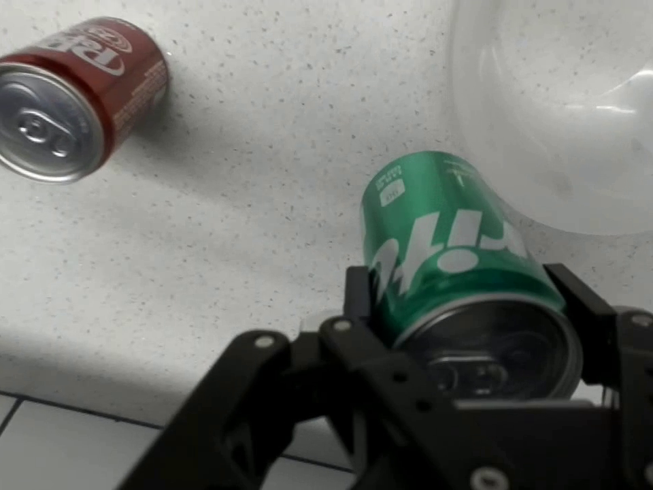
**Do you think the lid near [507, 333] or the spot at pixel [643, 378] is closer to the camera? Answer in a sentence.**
That would be the spot at pixel [643, 378].

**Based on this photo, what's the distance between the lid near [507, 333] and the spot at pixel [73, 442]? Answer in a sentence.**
The distance is about 0.477 m.

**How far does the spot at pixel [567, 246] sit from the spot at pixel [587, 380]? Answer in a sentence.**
I get 0.262 m.

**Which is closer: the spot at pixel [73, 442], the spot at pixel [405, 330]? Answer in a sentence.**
That's the spot at pixel [405, 330].

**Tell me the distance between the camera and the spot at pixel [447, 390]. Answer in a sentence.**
Its depth is about 0.132 m.

